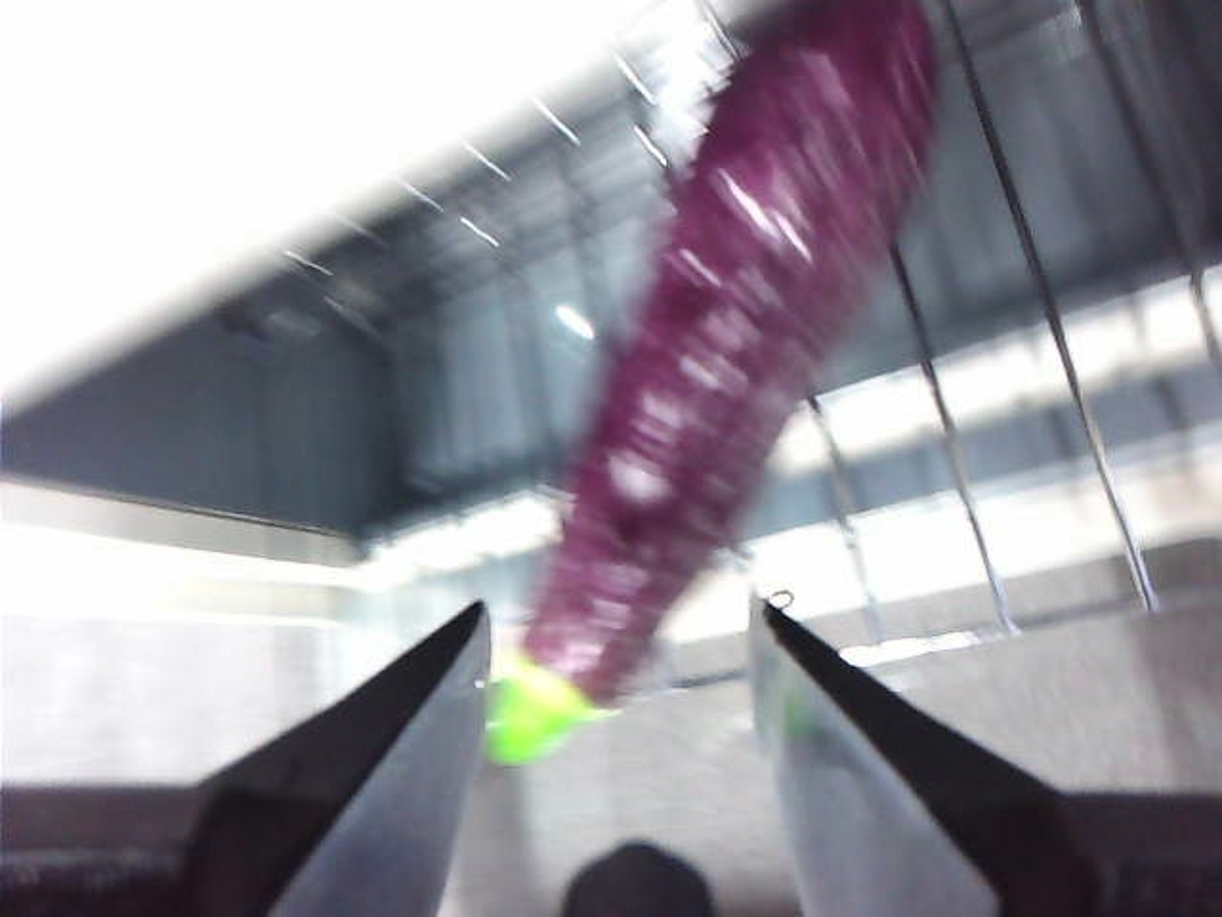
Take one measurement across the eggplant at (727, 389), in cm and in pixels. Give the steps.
Physical size ≈ 3.4 cm
Edge pixels: (628, 342), (787, 418)
Size in the image = √((787 − 628)² + (418 − 342)²) = 176 px
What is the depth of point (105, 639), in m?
0.404
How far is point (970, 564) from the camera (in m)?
0.234
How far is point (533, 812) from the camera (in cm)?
28.1
